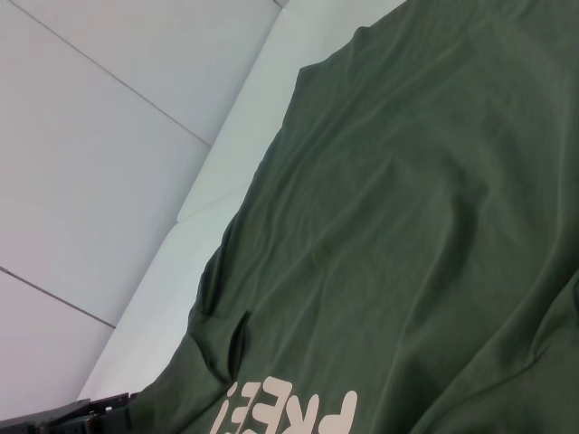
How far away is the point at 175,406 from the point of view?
0.517m

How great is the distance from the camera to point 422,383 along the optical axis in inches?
11.08

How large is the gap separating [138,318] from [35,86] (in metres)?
0.420

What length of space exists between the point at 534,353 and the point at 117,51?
93.4 centimetres

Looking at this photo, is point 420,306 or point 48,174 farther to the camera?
point 48,174

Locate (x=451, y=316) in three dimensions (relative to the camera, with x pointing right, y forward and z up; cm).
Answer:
(8.6, 30.1, -5.2)

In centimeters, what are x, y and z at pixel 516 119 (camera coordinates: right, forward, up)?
(14.3, 35.8, 6.5)

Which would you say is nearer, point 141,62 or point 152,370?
point 152,370

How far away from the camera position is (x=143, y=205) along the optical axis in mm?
986

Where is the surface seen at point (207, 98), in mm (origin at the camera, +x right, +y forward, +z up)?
(-173, 1089, 242)

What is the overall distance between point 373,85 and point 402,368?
356 millimetres

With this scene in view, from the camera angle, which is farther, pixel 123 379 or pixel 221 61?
pixel 221 61

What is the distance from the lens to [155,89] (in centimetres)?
102.8

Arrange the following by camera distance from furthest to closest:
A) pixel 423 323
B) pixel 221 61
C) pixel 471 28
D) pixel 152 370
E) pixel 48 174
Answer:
pixel 221 61 → pixel 48 174 → pixel 152 370 → pixel 471 28 → pixel 423 323

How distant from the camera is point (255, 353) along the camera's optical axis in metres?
0.465

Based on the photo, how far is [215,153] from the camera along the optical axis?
101.7 cm

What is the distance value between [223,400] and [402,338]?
20.7 centimetres

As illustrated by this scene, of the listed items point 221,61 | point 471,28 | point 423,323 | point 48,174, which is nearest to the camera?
point 423,323

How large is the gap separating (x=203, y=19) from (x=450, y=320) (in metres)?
0.962

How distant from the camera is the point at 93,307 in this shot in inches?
36.01

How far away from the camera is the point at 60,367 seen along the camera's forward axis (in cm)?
87.6

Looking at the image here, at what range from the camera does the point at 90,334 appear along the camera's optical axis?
2.975ft

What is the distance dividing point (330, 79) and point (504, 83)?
0.326 m
